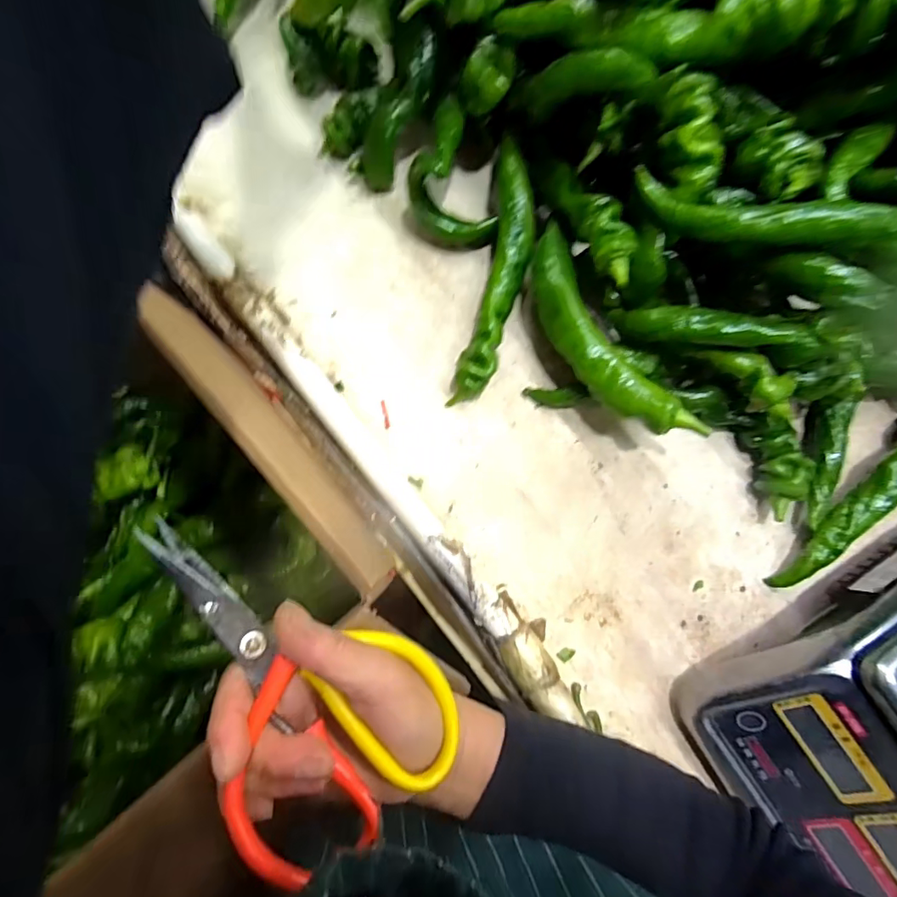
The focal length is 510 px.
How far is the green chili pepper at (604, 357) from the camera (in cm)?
38.6
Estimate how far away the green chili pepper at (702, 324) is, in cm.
36.8
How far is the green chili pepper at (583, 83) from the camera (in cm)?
33.8
